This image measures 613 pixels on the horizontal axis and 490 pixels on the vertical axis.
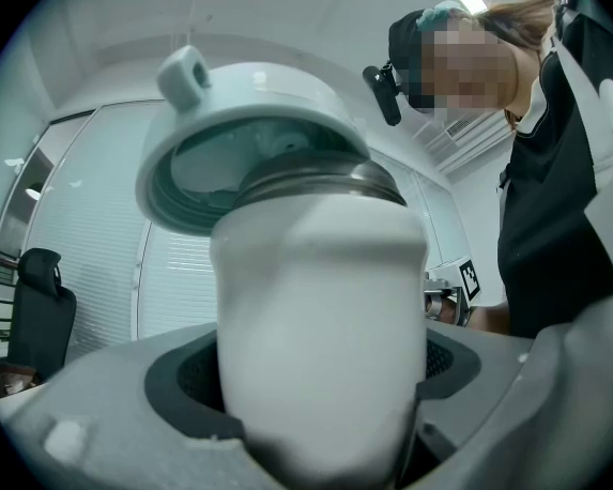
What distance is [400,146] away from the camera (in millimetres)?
1663

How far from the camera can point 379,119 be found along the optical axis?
66.74 inches

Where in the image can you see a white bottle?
[316, 336]

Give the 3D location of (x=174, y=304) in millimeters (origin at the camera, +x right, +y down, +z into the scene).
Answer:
(-546, 245, 552)

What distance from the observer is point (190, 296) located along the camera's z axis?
23.09 inches

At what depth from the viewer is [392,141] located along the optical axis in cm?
159.7

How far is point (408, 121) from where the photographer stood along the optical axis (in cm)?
174.4

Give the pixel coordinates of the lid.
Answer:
(254, 133)

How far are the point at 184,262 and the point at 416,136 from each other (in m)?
3.16

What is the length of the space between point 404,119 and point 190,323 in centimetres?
307.1

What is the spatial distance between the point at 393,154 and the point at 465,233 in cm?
171.5

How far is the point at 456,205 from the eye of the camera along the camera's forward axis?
1914mm

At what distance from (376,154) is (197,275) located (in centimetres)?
170.0

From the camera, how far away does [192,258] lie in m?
0.63

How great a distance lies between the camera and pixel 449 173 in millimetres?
2005

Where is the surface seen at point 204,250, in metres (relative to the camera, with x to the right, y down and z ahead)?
(-0.451, 0.027, 0.659)
